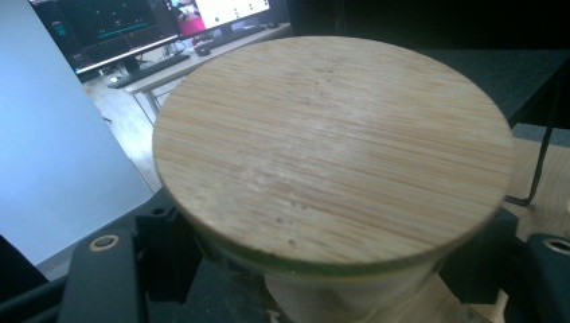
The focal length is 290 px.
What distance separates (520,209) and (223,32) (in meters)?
1.85

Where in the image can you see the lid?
(330, 154)

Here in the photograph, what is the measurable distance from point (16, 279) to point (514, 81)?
1494 millimetres

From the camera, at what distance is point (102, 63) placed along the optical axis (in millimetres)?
1503

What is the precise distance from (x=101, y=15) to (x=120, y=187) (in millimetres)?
908

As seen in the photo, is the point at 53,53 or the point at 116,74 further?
the point at 116,74

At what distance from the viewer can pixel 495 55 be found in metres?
0.36

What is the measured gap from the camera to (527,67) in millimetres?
308

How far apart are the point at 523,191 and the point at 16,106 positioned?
1.75 m

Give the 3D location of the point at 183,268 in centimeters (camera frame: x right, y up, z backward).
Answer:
(-2.5, -2.7, -7.3)

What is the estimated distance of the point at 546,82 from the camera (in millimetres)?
279

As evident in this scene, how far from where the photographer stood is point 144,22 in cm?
160.5

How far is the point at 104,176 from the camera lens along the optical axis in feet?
5.19

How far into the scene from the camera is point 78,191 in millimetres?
1512

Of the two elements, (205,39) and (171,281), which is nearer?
(171,281)

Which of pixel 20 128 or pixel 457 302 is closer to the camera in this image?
pixel 457 302

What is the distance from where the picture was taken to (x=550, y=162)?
483mm

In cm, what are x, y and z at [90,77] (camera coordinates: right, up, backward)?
(-100.2, 43.5, -149.3)
